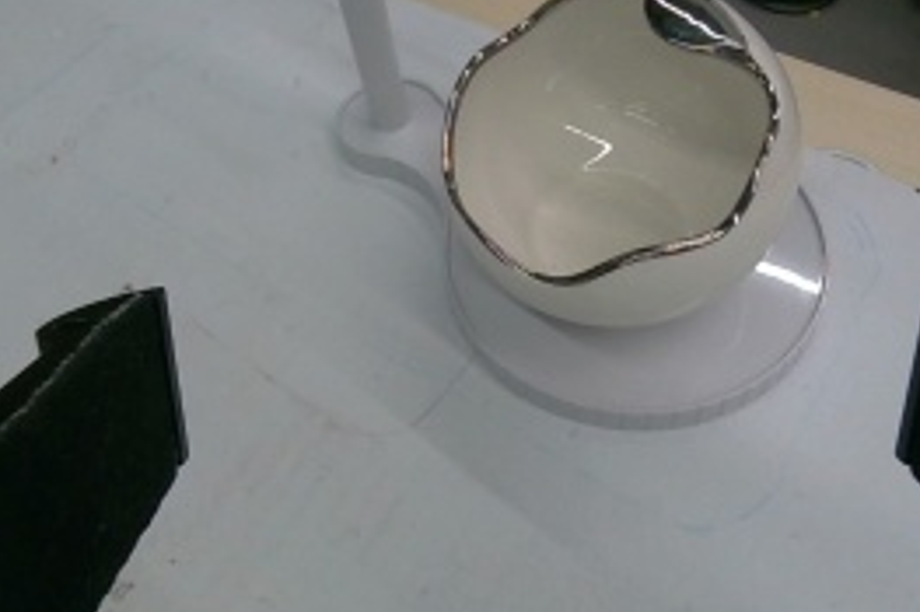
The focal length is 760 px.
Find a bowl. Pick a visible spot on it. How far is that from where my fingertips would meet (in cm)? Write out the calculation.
Where the fingertips would meet: at (517, 330), depth ≈ 11.2 cm
Bowl: at (620, 127), depth ≈ 33.9 cm
Ahead = object depth - fingertip depth = 33.9 - 11.2 = 22.7 cm
Right of the fingertips ≈ 6.4 cm
Down from the fingertips ≈ -7.7 cm
Distance = √(ahead² + right² + down²) = √(22.7² + 6.4² + (-7.7)²) = 24.8 cm
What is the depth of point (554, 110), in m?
0.337
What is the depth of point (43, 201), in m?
0.412
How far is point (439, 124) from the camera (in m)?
0.389
